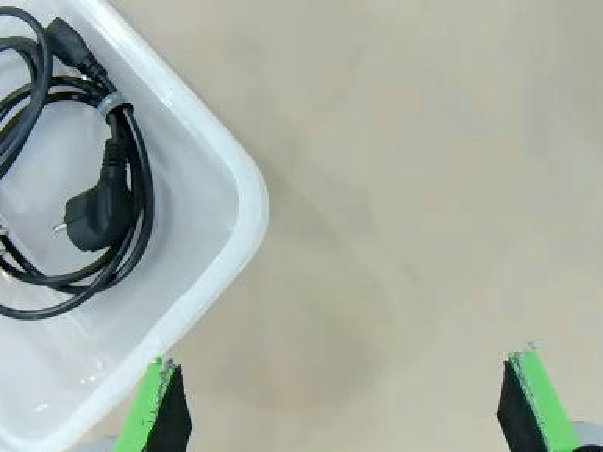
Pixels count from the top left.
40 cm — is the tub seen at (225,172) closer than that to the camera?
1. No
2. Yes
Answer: 2
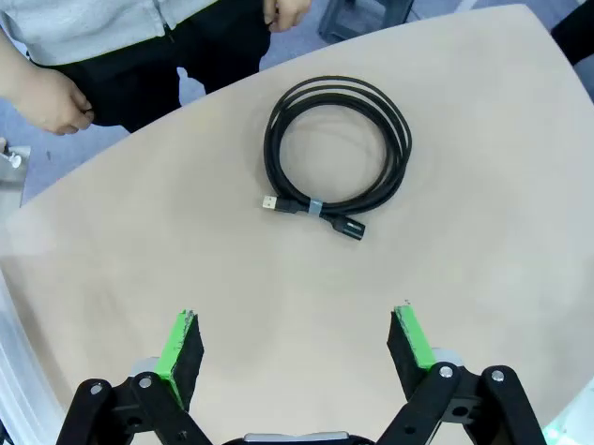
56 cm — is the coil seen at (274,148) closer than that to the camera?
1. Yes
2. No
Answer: 1
